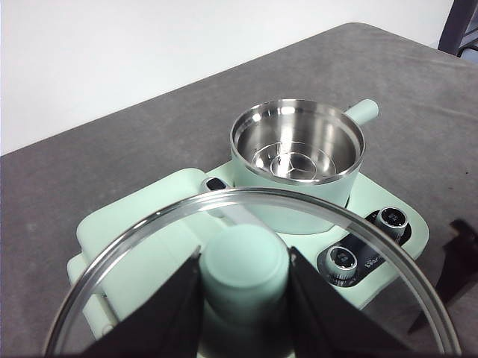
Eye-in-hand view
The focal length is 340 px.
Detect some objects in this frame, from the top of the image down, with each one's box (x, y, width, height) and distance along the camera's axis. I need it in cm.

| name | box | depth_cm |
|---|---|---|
| mint green saucepan | [230, 99, 149, 135] | 45.5 |
| mint green electric cooker | [46, 100, 414, 254] | 36.2 |

